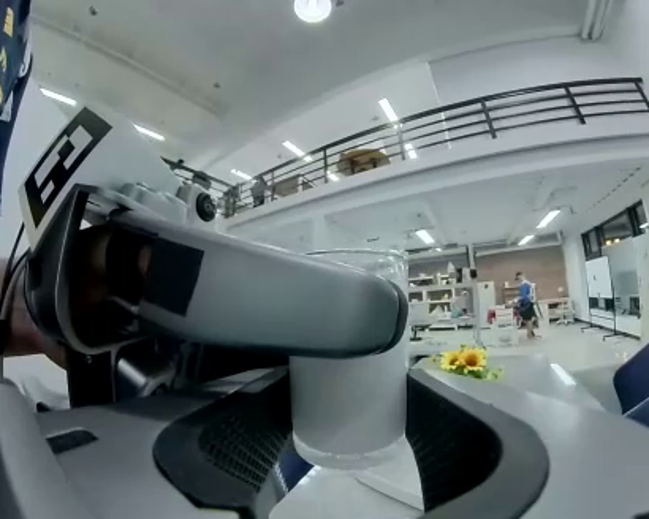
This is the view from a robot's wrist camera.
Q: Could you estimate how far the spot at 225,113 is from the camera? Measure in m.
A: 5.014 metres
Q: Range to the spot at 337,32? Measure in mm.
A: 3106 millimetres
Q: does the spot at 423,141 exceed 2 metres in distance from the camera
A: yes
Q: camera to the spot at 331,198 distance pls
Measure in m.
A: 3.492 metres
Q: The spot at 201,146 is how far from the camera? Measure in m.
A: 6.139 metres
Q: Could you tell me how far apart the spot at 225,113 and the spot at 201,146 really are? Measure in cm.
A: 162.3 centimetres
